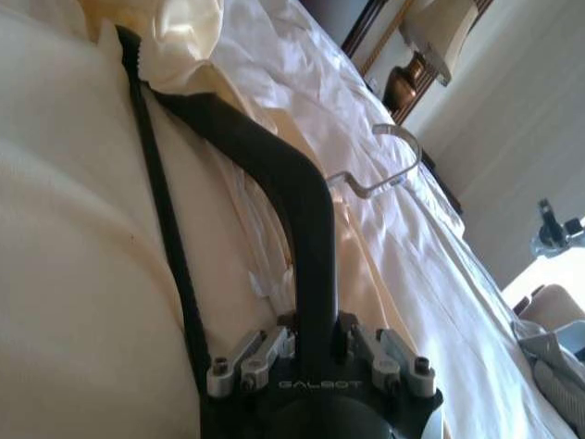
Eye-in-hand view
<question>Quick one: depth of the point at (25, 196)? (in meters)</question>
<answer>0.124 meters</answer>
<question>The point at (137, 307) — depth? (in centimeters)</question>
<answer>13.4 centimeters</answer>
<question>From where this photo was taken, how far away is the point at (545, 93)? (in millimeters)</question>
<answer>2762 millimeters</answer>
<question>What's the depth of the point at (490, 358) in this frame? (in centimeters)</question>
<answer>45.0 centimeters</answer>
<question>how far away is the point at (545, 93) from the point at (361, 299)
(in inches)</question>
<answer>138.5 inches</answer>
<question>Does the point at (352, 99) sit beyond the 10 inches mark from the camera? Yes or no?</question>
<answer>yes</answer>
